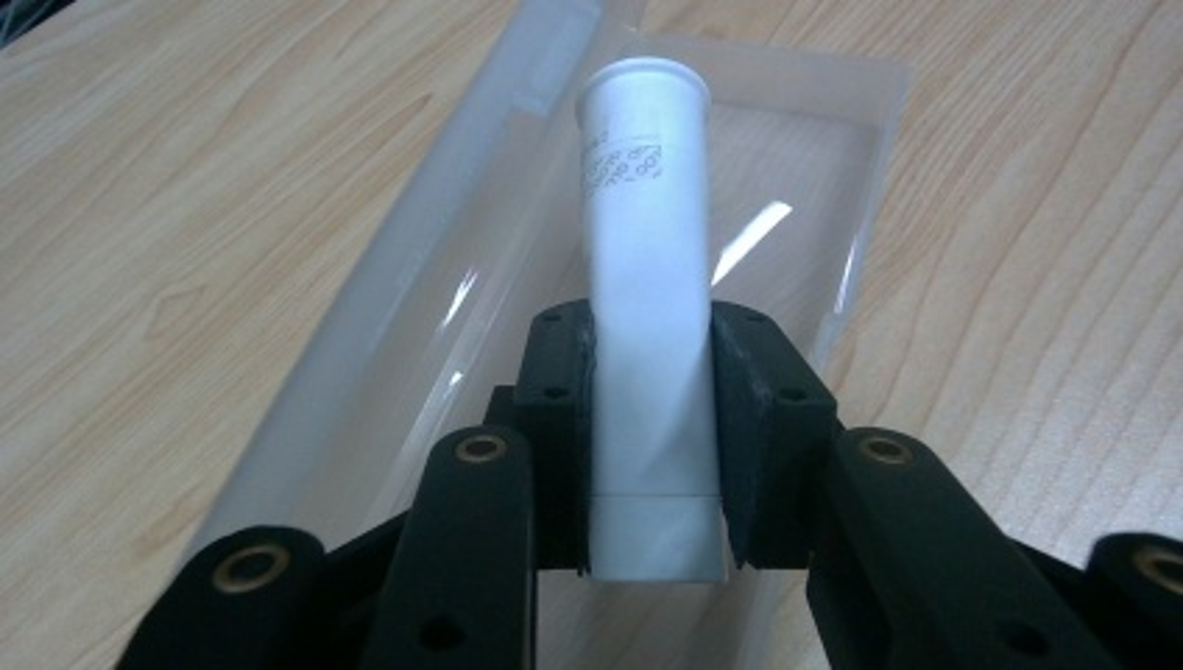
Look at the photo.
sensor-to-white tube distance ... 10cm
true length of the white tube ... 9cm
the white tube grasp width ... 2cm
